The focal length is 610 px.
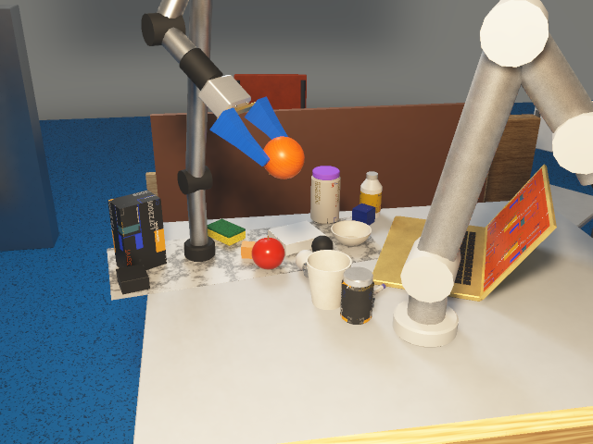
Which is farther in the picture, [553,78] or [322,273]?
[322,273]

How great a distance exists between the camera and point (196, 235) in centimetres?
139.4

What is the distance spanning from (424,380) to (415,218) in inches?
24.80

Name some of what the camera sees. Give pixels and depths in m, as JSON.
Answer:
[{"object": "bowl", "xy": [350, 231], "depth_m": 1.533}, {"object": "bottle", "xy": [372, 191], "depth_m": 1.595}]

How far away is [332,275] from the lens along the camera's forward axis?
1188 mm

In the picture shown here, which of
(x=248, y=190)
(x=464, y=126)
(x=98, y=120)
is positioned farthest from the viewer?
(x=98, y=120)

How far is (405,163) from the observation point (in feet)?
6.67

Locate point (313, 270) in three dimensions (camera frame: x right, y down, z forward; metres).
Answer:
(0.033, 0.095, 1.197)

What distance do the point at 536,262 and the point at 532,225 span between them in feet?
0.66

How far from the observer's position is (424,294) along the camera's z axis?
1092mm

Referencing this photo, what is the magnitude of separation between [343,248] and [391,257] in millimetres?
125

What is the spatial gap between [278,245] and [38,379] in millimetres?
1550

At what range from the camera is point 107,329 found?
2.72 meters

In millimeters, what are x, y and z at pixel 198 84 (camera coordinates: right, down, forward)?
(-167, -236, 1053)

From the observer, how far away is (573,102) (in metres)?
0.92

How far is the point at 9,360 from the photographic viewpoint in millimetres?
2526

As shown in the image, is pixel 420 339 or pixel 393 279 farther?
pixel 393 279

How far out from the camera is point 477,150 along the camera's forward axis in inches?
38.22
